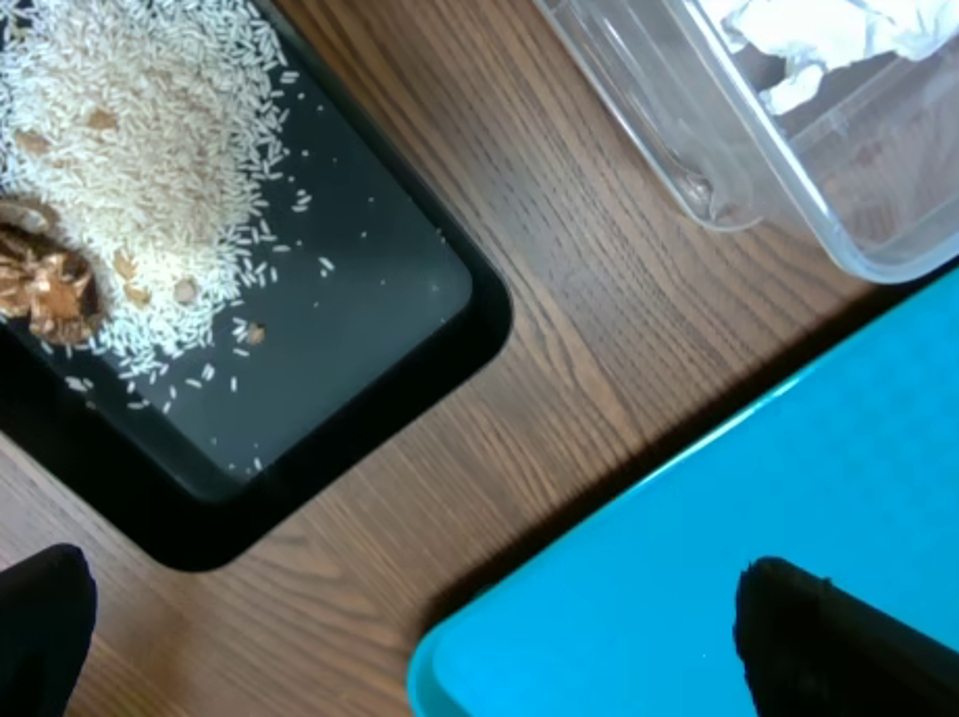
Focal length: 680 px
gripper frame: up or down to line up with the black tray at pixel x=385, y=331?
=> Down.
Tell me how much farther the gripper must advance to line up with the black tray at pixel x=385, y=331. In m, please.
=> ~0.197 meters.
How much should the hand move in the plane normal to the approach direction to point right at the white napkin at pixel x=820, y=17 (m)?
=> Right 0.136 meters; up 0.072 meters.
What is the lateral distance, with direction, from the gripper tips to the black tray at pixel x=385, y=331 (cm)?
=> Left 1.5 centimeters.
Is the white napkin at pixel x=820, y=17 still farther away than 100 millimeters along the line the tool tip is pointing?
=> Yes.
